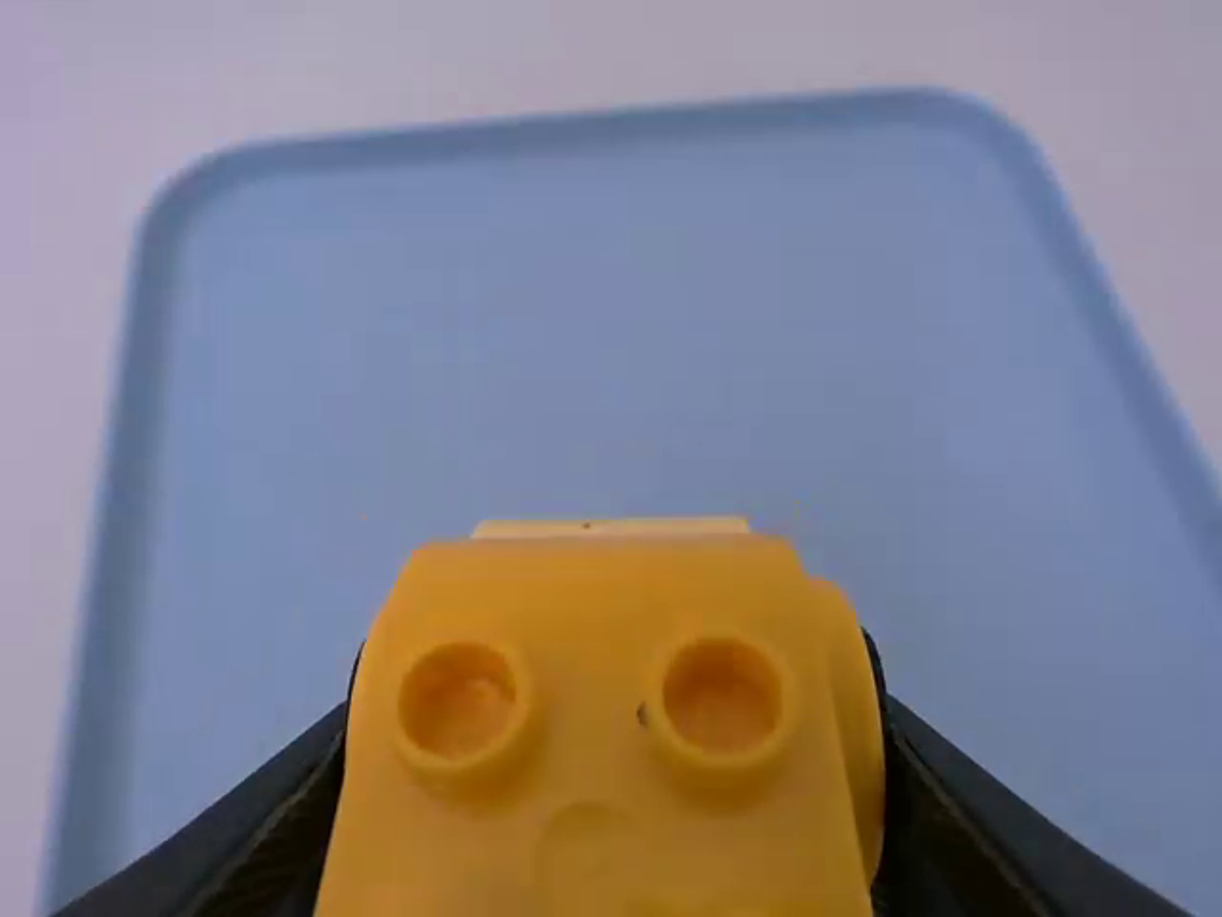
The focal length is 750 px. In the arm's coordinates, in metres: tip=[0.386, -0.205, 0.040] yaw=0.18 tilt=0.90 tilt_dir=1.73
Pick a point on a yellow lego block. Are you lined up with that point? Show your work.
Yellow lego block: at (592, 623)
Spot straight below the gripper: (618, 742)
Error right in the picture ≈ -0.003 m
Error up in the picture ≈ 0.009 m
Picture right, in the arm's axes = (cos(yaw), sin(yaw)) = (cos(0.18), sin(0.18)) = (0.984, 0.179)
Picture up, in the arm's axes = (-sin(yaw), cos(yaw)) = (-0.179, 0.984)
Move = error right × picture right + error up × picture up = -0.003 × (0.984, 0.179) + 0.009 × (-0.179, 0.984) = (-0.005, 0.008) m
Goal = tip + move = (0.386, -0.205) + (-0.005, 0.008) = (0.381, -0.197) m
Length of the move = √((-0.005)² + 0.008²) = 0.009 m
Lined up (within 0.02 m)? 0.009 < 0.02, so yes
